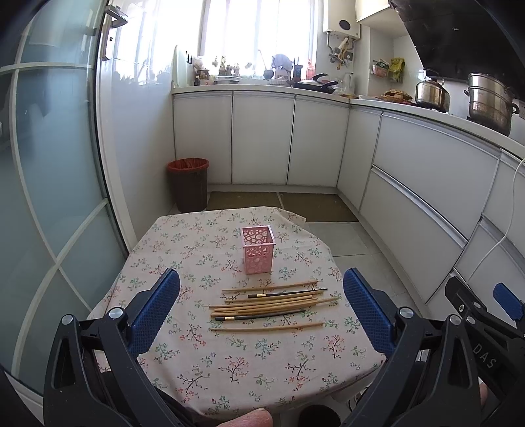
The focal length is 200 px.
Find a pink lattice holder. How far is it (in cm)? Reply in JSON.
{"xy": [258, 246], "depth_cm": 46.4}
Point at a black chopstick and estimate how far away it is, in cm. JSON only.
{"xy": [268, 315], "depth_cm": 40.5}
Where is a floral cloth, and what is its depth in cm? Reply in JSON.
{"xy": [223, 375], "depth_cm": 27.7}
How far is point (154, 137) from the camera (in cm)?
91.5
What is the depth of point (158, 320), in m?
0.079
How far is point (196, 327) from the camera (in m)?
0.362
